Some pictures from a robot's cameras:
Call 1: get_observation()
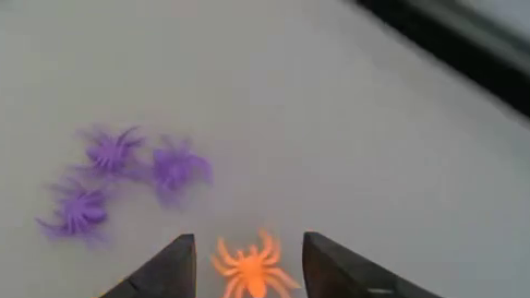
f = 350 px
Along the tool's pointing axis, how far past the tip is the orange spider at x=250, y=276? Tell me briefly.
Around 1.3 centimetres forward.
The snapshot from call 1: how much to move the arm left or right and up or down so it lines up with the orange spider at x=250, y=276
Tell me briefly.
Move the gripper 0.3 centimetres right and 1.6 centimetres down.
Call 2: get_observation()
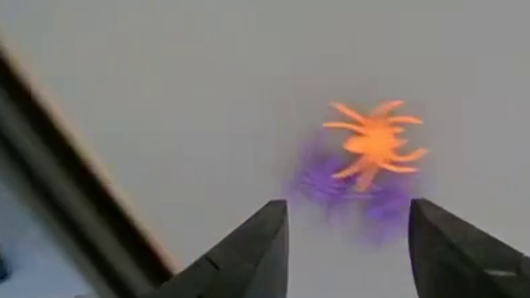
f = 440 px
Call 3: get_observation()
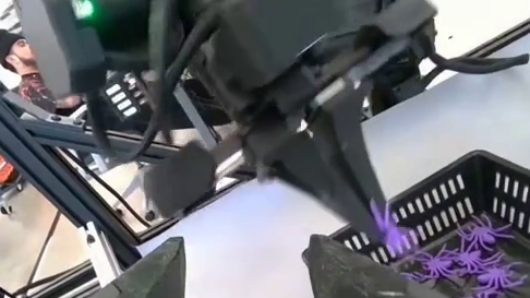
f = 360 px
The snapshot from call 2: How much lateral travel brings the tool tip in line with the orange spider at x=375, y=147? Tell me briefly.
My estimate is 1.3 centimetres right.
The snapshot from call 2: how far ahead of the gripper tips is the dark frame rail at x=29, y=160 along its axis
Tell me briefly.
Estimated 5.5 centimetres.
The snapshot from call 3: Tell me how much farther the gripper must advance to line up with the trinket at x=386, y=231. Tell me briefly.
Estimated 8.6 centimetres.
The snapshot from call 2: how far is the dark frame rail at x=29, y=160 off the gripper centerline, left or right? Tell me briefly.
For the dark frame rail at x=29, y=160: 11.6 centimetres left.
